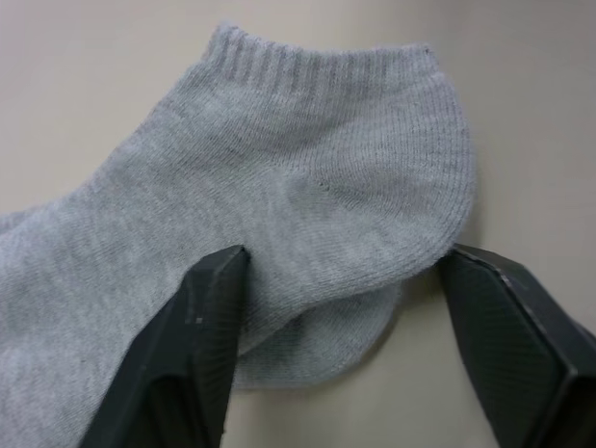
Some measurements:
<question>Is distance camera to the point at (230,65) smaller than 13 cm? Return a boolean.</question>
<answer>True</answer>
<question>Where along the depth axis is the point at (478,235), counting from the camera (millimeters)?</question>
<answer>100 mm.</answer>
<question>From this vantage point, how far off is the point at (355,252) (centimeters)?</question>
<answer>8 cm.</answer>
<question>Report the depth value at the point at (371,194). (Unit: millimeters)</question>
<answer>88 mm.</answer>
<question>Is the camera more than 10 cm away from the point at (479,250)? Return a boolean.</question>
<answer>False</answer>
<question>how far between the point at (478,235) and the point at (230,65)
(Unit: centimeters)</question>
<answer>8 cm.</answer>
